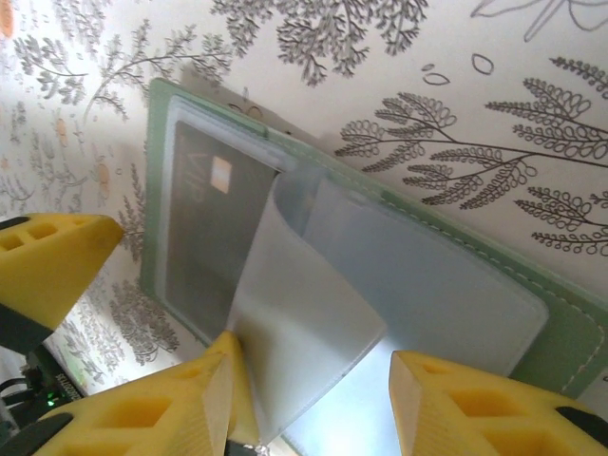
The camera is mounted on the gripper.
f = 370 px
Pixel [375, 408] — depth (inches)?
About 4.4 in
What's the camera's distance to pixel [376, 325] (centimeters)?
About 10.2 cm
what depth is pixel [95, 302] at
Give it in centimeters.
About 25.1 cm
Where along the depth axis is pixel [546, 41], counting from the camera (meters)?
About 0.072 m
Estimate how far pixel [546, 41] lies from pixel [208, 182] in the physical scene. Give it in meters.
About 0.105 m
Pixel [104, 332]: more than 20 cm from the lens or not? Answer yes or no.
Yes
